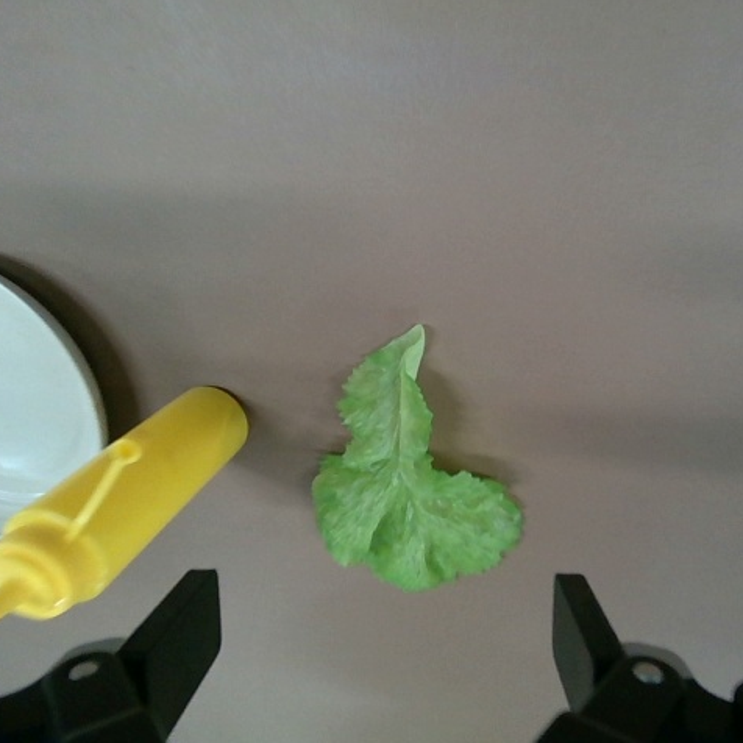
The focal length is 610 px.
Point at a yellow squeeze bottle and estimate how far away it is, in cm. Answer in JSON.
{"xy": [69, 543], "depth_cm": 23.6}
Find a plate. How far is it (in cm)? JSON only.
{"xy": [16, 415], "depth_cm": 39.4}
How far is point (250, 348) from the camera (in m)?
0.351
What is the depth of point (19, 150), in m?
0.329
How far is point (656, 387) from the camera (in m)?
0.321
